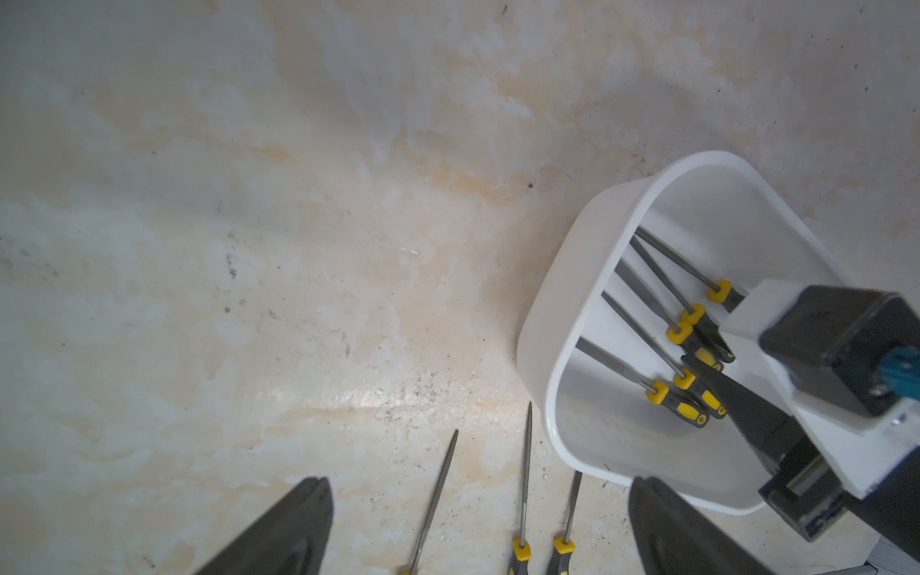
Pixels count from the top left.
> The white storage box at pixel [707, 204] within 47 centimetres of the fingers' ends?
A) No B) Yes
B)
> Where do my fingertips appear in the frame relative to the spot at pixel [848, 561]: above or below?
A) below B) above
B)
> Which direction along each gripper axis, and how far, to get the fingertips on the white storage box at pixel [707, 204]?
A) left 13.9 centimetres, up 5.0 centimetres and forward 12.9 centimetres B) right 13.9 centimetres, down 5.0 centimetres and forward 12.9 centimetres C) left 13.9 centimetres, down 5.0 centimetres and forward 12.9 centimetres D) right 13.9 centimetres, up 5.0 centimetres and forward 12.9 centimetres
D)
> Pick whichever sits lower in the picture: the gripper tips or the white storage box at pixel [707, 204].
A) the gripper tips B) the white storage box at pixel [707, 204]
A)
